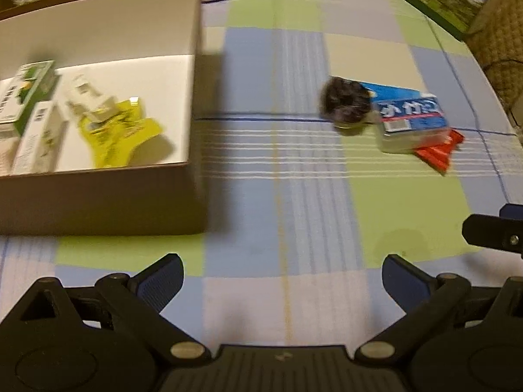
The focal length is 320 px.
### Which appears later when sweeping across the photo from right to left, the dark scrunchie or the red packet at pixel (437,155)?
The dark scrunchie

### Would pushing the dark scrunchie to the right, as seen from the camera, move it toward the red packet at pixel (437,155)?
Yes

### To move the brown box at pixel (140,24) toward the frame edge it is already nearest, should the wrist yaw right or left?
Right

